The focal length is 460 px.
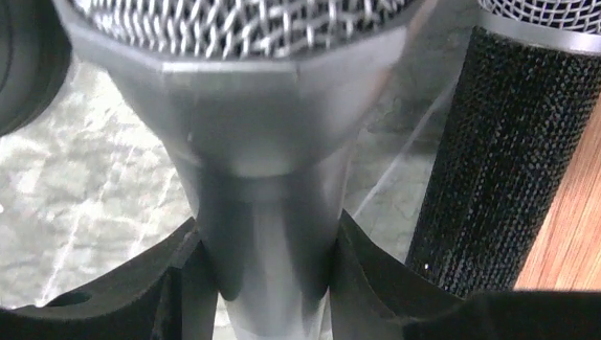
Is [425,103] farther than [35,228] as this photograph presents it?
No

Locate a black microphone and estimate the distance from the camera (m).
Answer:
(531,94), 0.125 m

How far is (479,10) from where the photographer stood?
132mm

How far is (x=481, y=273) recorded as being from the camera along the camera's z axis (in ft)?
0.522

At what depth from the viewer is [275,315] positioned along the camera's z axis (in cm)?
12.2

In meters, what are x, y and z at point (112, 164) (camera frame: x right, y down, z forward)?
(-0.079, -0.002, 0.189)

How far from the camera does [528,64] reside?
0.122 meters

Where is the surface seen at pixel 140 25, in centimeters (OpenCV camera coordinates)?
(-1.9, -1.7, 5.2)

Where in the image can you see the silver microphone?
(259,115)

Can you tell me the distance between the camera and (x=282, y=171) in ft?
0.224

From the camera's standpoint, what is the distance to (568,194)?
0.168m

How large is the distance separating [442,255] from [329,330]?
0.080 meters

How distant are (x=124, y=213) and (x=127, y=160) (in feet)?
0.088

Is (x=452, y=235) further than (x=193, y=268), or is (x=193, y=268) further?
(x=452, y=235)

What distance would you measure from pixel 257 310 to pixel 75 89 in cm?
11.6

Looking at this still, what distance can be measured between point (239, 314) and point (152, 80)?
9.1 cm

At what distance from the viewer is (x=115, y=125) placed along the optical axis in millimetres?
180

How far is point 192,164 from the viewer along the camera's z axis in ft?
0.227
